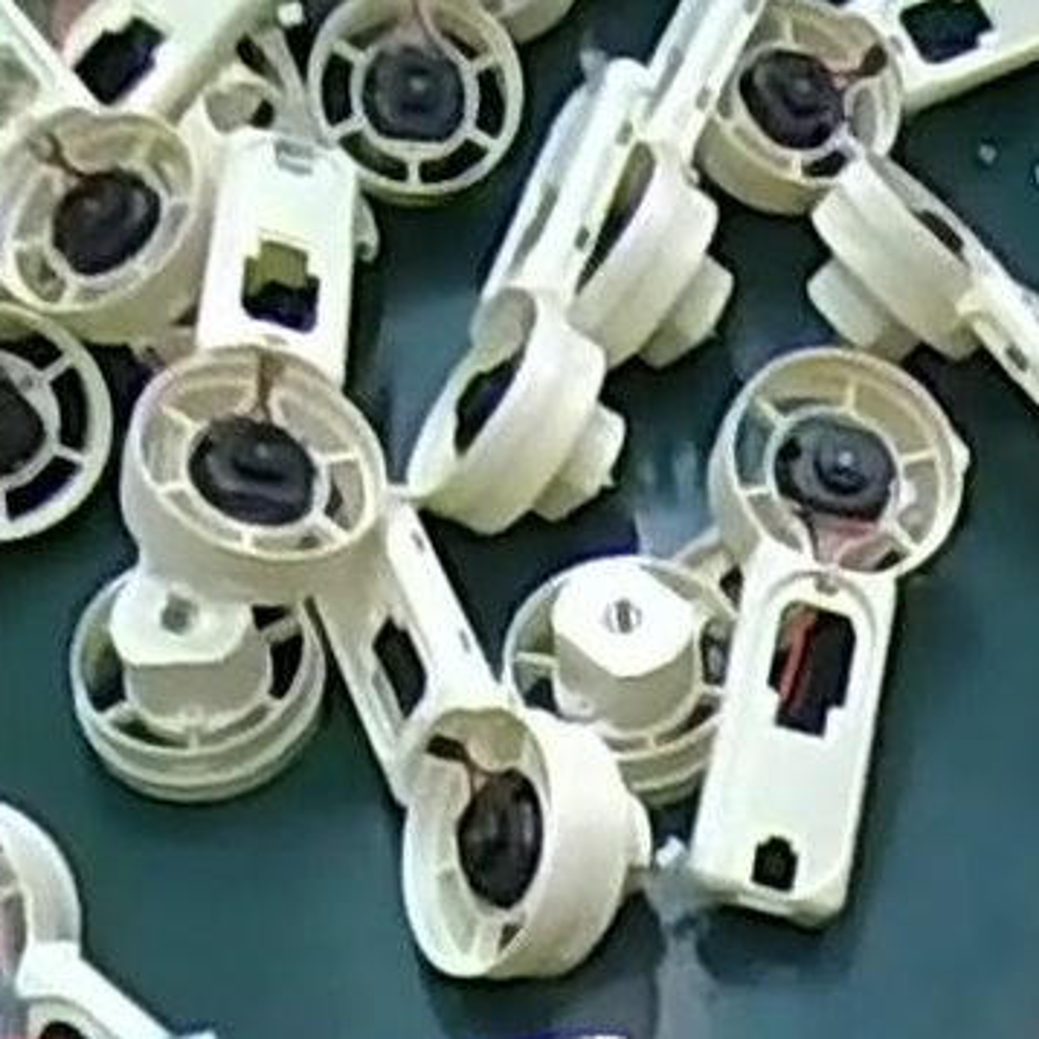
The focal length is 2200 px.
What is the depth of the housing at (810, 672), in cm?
35.0
